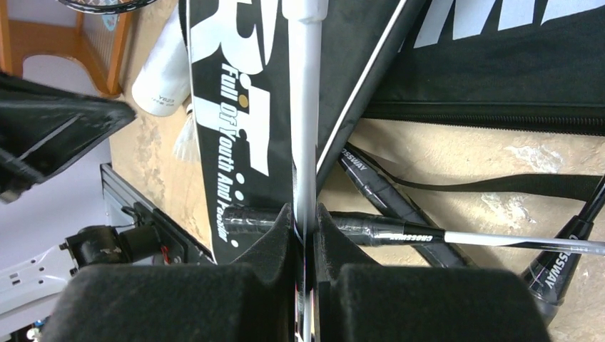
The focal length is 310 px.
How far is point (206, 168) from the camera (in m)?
0.34
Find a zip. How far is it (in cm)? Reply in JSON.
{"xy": [528, 117], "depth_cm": 19.0}
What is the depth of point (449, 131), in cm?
23.2
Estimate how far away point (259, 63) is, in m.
0.24
